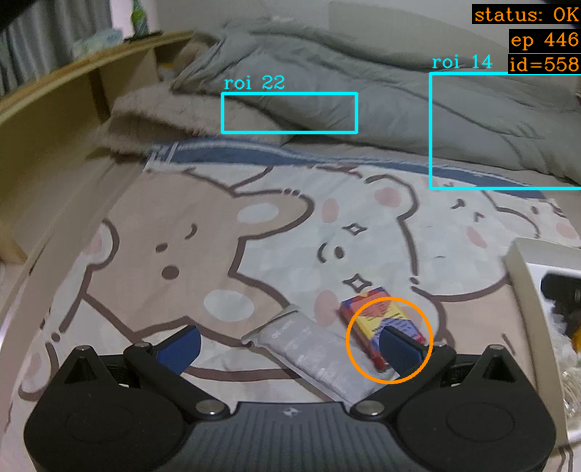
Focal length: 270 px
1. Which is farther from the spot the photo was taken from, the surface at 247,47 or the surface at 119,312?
the surface at 247,47
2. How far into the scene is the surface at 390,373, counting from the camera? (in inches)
9.9 inches
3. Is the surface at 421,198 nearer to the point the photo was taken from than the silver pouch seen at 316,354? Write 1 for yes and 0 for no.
0
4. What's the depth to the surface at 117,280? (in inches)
12.4 inches
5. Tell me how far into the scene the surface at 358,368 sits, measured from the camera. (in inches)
9.8 inches
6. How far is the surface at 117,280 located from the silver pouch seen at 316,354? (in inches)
10.9 inches
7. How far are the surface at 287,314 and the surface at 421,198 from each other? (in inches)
12.4 inches
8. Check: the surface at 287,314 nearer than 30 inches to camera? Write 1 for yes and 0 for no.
1
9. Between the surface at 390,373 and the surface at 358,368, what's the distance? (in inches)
1.5 inches
